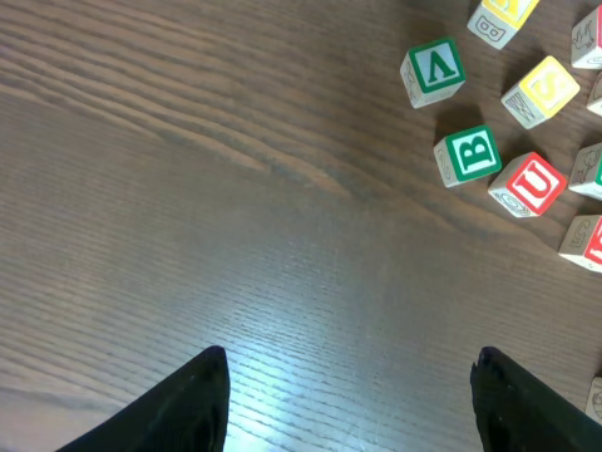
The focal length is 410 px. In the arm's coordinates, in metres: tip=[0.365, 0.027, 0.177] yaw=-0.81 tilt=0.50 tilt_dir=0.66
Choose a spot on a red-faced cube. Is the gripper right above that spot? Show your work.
Red-faced cube: pixel (527, 187)
Spot straight below the gripper: (331, 287)
Offset right in the image ≈ 0.121 m
Offset up in the image ≈ 0.065 m
Image right, in the arm's axes = (cos(yaw), sin(yaw)) = (cos(-0.81), sin(-0.81)) = (0.689, -0.724)
Image up, in the arm's axes = (-sin(yaw), cos(yaw)) = (0.724, 0.689)
Move = offset right × image right + offset up × image up = 0.121 × (0.689, -0.724) + 0.065 × (0.724, 0.689) = (0.130, -0.043) m
Target = tip + move = (0.365, 0.027) + (0.130, -0.043) = (0.495, -0.016) m
Distance to move = √(0.130² + (-0.043)²) = 0.137 m
Lined up (within 0.02 m)? 0.137 ≥ 0.02, so no
